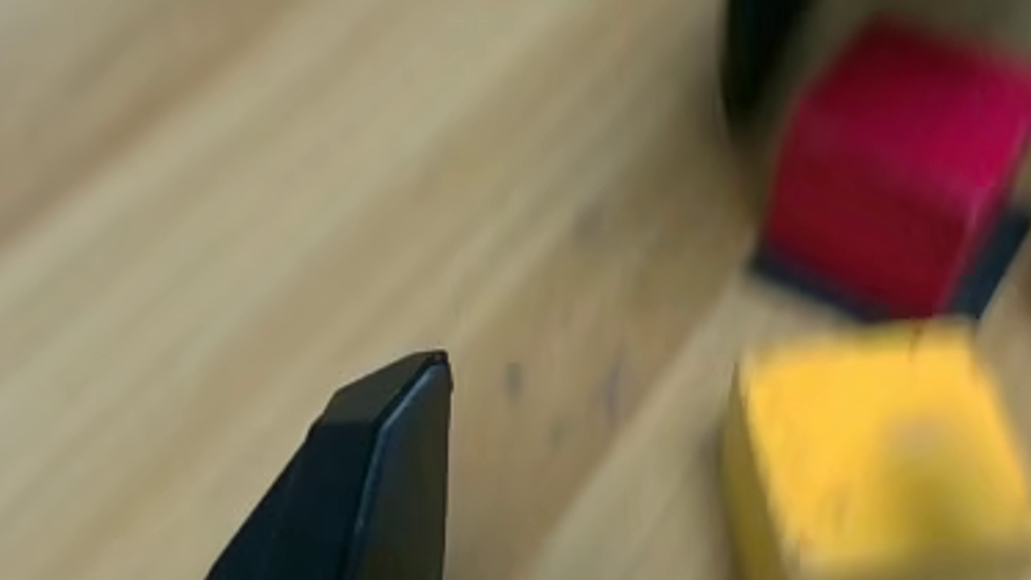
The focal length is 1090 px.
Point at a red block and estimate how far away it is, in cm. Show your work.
Location: (908, 138)
Edge pixels: (841, 294), (949, 42)
Size in pixels = sqrt((949 - 841)^2 + (294 - 42)^2) = 274 px
Real size ≈ 5.6 cm
Depth = focal length * real size / size in pixels = 1090 * 5.6 / 274 = 22.3 cm
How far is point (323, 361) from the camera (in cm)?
21.9
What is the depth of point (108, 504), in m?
0.201
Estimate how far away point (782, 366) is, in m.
0.175
